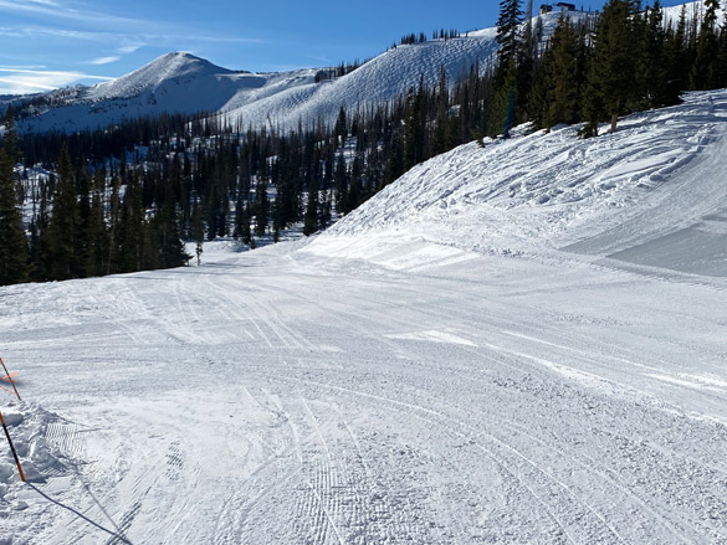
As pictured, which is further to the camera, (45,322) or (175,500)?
(45,322)

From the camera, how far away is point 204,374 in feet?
31.5

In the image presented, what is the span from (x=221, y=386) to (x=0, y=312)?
27.3ft

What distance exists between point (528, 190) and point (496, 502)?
27501 millimetres

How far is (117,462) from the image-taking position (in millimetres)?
5968

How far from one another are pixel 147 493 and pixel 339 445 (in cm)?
217

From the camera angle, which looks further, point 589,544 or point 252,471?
point 252,471

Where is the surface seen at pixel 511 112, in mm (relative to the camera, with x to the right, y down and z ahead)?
(11634, -12641, 54373)

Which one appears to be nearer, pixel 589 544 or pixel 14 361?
pixel 589 544

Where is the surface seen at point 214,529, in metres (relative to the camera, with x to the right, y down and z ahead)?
(-1.19, 2.06, 4.76)

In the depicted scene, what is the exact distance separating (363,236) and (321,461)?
27267 millimetres

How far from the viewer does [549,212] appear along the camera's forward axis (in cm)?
2719

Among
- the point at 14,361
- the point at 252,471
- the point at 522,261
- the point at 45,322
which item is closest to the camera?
the point at 252,471

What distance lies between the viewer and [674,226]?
22984mm

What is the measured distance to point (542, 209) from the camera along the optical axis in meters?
28.1

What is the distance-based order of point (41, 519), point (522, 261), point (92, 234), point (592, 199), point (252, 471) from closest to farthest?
point (41, 519), point (252, 471), point (522, 261), point (592, 199), point (92, 234)

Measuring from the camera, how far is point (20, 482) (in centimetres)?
521

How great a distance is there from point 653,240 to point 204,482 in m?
19.7

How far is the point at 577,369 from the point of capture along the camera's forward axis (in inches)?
384

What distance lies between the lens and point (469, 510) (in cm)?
529

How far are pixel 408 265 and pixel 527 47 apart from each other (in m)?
45.6

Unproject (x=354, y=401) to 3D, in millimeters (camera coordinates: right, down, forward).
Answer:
(-129, 1729, 8276)

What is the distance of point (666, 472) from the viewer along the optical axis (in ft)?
20.1
